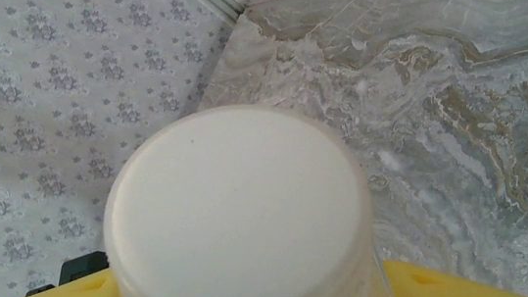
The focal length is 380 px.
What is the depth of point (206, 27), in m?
0.81
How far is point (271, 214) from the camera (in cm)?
6.4
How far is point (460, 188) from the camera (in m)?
0.34
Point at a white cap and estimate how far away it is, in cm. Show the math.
Location: (239, 223)
Opposite edges: (105, 235), (371, 235)
Apparent size = 371 - 105 = 266 px
Physical size ≈ 4.5 cm
Distance = focal length * physical size / apparent size = 380 * 4.5 / 266 = 6.4 cm
